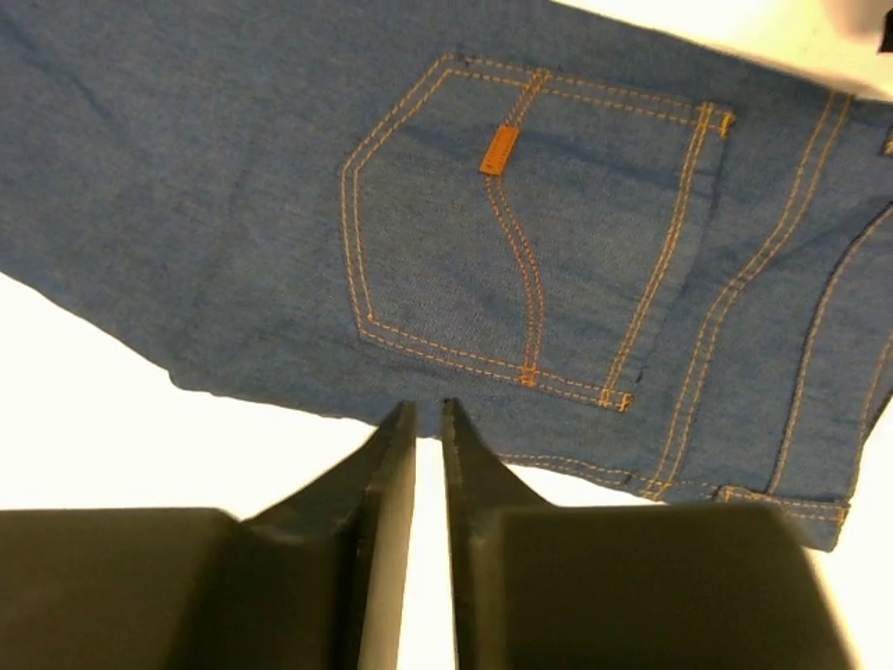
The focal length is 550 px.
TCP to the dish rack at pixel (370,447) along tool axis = Not in the image
